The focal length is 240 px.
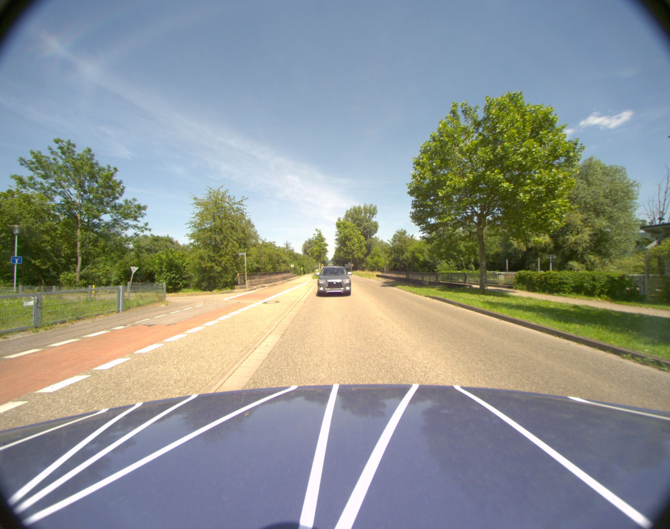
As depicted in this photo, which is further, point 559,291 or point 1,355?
point 559,291

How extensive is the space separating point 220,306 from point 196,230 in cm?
1662

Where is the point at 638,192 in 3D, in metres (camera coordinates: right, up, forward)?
(30.60, 7.53, 23.84)

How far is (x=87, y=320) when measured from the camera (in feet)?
27.0

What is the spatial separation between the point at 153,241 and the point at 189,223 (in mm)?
19292

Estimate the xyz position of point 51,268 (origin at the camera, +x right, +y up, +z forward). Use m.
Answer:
(-25.20, -0.13, 20.78)

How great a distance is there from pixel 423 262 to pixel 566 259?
19.2m

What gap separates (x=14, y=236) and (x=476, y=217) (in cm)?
3589

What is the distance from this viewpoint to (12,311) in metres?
11.0

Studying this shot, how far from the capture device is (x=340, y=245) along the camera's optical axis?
2683 inches

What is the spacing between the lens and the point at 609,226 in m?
24.8

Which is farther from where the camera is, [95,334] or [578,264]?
[578,264]

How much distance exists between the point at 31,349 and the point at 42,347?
0.17 metres

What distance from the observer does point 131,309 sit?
10135 millimetres

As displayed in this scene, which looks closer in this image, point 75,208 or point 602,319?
point 602,319

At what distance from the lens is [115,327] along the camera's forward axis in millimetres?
7516

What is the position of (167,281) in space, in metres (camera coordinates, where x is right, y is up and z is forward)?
(-13.91, -1.19, 19.33)

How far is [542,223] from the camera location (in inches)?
496

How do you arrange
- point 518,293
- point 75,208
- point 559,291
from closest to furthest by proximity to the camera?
point 559,291 < point 518,293 < point 75,208

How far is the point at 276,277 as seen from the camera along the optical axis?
2590cm

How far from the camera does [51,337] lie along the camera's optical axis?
6.56 metres

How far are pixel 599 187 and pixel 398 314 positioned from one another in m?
32.5

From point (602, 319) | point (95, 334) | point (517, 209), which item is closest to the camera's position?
point (95, 334)
